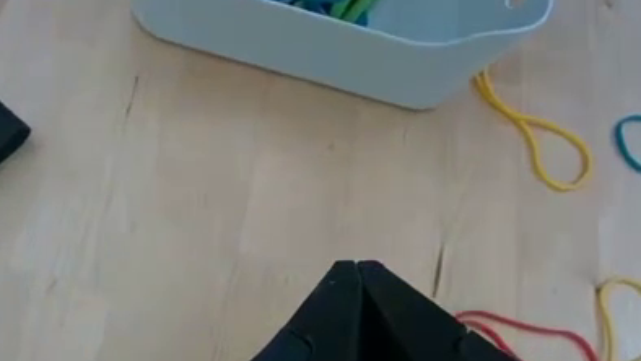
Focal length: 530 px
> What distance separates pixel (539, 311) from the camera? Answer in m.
0.261 m
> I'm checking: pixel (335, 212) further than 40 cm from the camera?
no
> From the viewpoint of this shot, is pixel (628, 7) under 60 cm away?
yes
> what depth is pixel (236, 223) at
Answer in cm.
24.0 cm
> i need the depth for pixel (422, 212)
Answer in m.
0.266 m
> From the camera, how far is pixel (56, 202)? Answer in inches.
8.8 in
